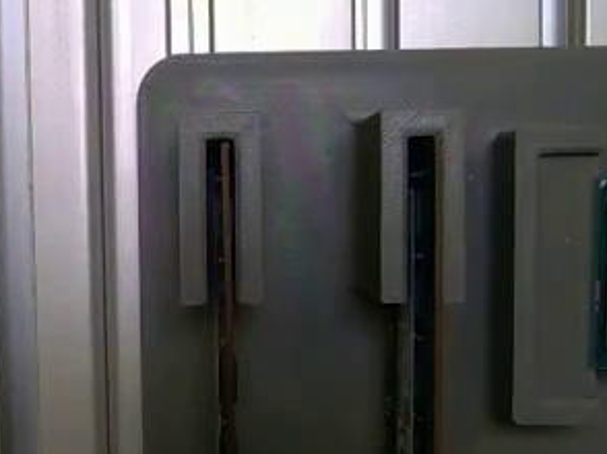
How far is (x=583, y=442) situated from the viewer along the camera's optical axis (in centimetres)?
17.7

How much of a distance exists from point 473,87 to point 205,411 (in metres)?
0.085

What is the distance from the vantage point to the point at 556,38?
0.181 m

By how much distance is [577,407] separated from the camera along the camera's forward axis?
0.166 meters

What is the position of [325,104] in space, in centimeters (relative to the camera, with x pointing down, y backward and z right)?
(-2.5, -16.8, 0.4)

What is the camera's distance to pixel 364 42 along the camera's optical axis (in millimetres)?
176

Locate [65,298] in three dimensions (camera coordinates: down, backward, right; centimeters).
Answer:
(1.5, -17.0, -5.1)

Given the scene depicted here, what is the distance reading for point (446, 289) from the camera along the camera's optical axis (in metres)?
0.154

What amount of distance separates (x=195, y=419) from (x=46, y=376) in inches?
1.33

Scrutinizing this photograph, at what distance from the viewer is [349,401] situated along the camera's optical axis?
170mm

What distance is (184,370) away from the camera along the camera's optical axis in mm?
167

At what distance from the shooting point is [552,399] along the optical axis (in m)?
0.167

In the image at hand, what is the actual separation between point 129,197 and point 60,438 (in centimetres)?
5.5

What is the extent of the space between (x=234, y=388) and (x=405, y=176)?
2.09 inches

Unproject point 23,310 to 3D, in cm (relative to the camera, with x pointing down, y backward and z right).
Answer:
(1.8, -16.9, -6.0)

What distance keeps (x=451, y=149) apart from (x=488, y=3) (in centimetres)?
4.5

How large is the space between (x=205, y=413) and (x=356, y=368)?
3.2 cm

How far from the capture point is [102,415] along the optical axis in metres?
0.171
